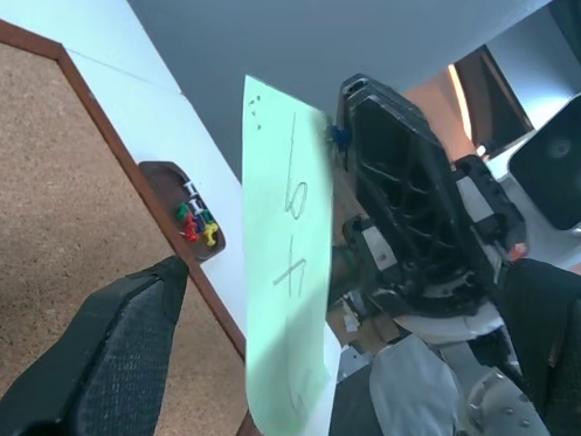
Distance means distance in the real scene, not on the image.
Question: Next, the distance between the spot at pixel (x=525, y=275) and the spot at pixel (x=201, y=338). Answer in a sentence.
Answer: The distance separating the spot at pixel (x=525, y=275) and the spot at pixel (x=201, y=338) is roughly 23.2cm.

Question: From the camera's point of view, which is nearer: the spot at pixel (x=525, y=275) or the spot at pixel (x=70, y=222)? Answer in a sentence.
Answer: Of the spot at pixel (x=525, y=275) and the spot at pixel (x=70, y=222), the camera is closer to the spot at pixel (x=525, y=275).

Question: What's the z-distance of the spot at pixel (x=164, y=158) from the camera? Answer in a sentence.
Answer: The depth of the spot at pixel (x=164, y=158) is 43.1cm.

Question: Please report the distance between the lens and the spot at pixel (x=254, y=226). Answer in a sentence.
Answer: The camera is separated from the spot at pixel (x=254, y=226) by 10.2cm.

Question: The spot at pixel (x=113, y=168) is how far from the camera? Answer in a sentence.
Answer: The camera is separated from the spot at pixel (x=113, y=168) by 30.7cm.

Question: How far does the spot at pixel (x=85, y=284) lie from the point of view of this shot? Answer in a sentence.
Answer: The range from the camera to the spot at pixel (x=85, y=284) is 21.9cm.

